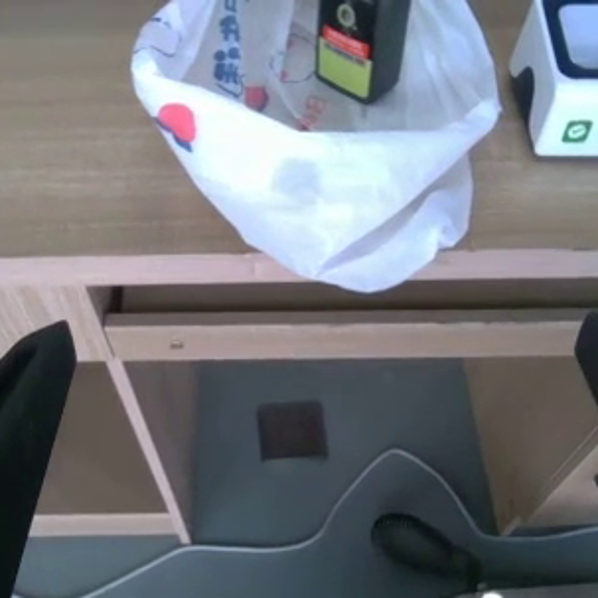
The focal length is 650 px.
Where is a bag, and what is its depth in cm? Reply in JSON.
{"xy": [334, 176], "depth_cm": 37.1}
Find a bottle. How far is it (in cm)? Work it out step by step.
Pixel: (344, 72)
Endpoints: (319, 47), (401, 53)
Apparent size = √((401 − 319)² + (53 − 47)²) = 82 px
Real size ≈ 6.3 cm
Distance = focal length × real size ÷ apparent size = 650 × 6.3 ÷ 82 = 49.9 cm
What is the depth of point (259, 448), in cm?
112.3
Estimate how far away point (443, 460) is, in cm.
111.0
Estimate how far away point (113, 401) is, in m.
1.034
